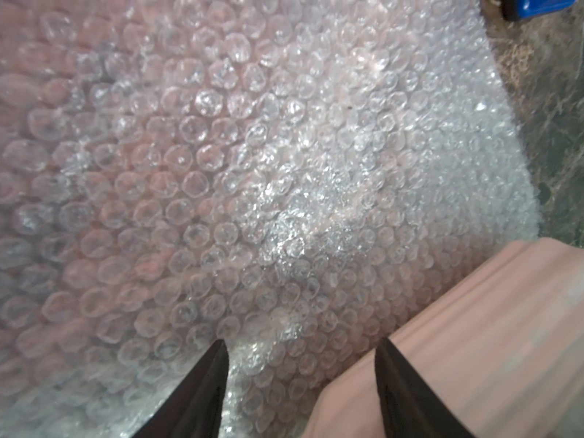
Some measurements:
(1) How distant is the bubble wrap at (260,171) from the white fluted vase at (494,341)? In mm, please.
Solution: 128 millimeters
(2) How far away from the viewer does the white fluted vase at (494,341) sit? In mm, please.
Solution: I'd estimate 110 millimeters.
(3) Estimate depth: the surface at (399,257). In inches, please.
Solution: I'd say 5.2 inches.
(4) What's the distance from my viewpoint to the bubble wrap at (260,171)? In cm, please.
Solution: 10.4 centimeters, roughly.
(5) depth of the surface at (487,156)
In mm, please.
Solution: The camera is 148 millimeters from the surface at (487,156).
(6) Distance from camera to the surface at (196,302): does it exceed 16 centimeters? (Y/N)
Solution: N
